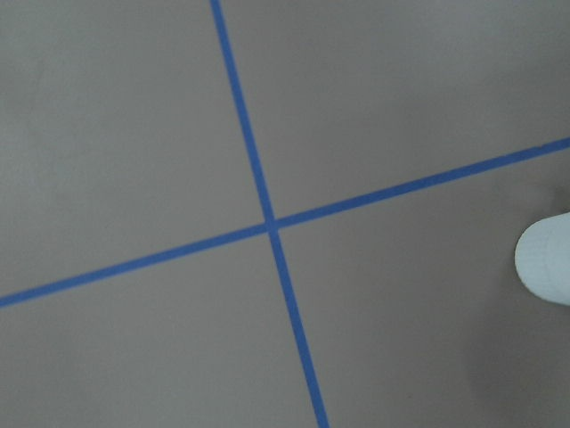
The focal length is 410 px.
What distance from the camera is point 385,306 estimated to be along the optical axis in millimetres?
387

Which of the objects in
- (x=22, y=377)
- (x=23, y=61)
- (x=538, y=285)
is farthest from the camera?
(x=23, y=61)

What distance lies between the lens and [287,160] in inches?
15.97

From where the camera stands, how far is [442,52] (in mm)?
408

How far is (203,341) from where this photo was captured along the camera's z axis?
392 mm

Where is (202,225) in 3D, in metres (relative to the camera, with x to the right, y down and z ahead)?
(-0.081, 0.008, 0.403)

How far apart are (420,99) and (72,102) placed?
0.35m

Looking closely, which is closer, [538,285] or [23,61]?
[538,285]

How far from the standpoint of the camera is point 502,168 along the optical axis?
0.39 meters

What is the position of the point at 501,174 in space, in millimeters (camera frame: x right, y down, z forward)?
(206, -40, 394)

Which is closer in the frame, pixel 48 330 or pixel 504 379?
pixel 504 379

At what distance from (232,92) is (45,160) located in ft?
0.66

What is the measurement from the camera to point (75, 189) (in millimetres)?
413

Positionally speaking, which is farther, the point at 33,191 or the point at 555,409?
the point at 33,191

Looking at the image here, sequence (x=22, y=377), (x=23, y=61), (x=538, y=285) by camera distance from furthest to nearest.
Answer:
(x=23, y=61), (x=22, y=377), (x=538, y=285)

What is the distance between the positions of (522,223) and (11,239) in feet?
1.63

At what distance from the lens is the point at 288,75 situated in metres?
0.41

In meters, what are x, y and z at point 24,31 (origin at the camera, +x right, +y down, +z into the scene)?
(-0.274, -0.194, 0.433)

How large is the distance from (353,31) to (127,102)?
23.8 cm

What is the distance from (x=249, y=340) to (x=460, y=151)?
270 millimetres

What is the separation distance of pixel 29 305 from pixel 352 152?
0.35 meters

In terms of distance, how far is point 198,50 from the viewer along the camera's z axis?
0.42 metres

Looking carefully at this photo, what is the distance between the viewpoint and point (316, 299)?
391 millimetres
